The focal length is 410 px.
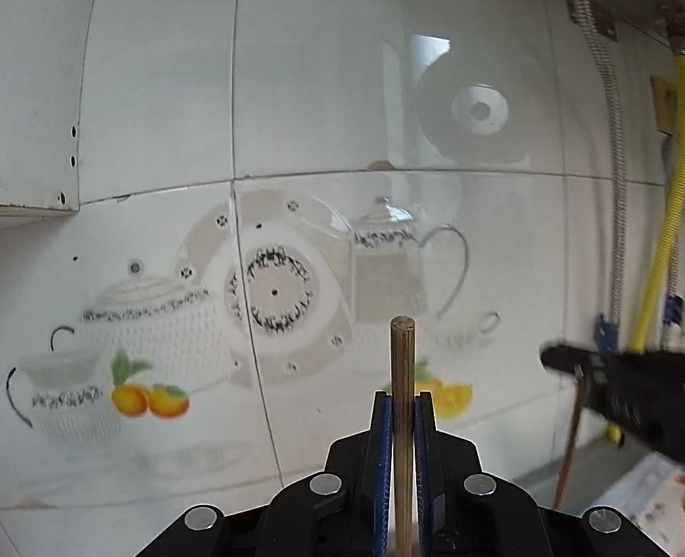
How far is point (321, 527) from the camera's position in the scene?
6.8 cm

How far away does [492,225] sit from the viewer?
1.176 feet

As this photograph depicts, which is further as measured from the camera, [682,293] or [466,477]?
[682,293]

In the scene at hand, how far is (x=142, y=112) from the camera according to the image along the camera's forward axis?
0.260 meters

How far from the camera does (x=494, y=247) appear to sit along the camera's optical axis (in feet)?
1.189

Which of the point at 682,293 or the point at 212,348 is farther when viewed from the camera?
the point at 682,293

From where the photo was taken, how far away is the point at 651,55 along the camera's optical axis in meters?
0.411

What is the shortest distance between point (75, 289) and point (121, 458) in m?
0.143

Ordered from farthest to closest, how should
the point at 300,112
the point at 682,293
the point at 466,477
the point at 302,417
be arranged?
1. the point at 682,293
2. the point at 302,417
3. the point at 300,112
4. the point at 466,477

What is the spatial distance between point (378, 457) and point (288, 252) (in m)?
0.234

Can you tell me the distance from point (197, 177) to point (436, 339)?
245 millimetres

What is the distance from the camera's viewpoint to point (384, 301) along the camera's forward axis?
0.336 metres

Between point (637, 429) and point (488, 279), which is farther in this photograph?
point (488, 279)

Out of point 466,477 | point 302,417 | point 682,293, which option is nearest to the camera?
point 466,477

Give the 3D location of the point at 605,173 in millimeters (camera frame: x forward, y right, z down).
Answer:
(399, 309, -133)

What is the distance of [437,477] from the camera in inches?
3.01

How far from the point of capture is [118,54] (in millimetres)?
244

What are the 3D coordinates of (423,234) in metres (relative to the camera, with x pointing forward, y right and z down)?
(0.339, 0.068, -0.038)

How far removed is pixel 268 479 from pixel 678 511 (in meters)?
0.578

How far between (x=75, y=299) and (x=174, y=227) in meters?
0.098

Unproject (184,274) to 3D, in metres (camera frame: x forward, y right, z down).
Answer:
(0.286, -0.118, -0.004)

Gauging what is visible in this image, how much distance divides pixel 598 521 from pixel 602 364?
172mm

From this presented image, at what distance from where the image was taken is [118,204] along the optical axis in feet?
0.867
